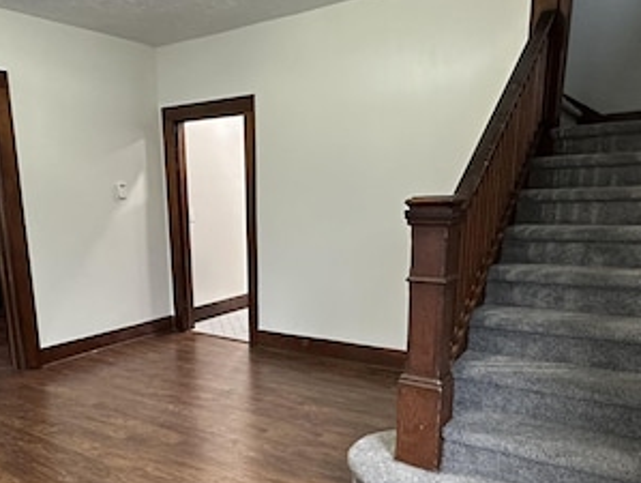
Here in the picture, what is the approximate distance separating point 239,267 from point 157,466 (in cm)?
389

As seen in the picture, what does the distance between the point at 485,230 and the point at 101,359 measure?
9.80 ft

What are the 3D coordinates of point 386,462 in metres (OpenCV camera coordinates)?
(0.25, 0.88, 2.07)

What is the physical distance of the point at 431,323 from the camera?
2.01 metres

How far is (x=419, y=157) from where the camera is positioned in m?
3.84

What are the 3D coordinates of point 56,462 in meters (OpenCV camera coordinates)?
(-1.28, 1.07, 2.35)

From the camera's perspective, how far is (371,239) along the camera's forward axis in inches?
157

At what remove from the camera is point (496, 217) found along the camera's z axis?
9.15 feet

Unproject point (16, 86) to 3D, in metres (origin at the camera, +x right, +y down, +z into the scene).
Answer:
(-2.12, -1.03, 3.74)

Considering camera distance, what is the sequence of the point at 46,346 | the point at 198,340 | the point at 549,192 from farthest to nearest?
1. the point at 198,340
2. the point at 46,346
3. the point at 549,192

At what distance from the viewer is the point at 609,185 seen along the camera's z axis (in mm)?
3346

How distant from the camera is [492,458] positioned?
199 centimetres

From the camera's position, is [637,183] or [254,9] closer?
[637,183]

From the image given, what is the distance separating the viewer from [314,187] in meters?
4.21

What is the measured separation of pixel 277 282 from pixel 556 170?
206 centimetres

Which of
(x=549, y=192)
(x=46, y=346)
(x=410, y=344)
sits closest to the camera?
(x=410, y=344)

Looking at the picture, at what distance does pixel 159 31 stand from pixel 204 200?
1.72 metres

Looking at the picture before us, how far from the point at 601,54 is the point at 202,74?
318 centimetres

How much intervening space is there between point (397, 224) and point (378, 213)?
161 mm

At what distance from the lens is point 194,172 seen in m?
5.50

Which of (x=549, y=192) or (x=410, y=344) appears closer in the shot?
(x=410, y=344)

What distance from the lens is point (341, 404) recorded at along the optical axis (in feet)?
10.5
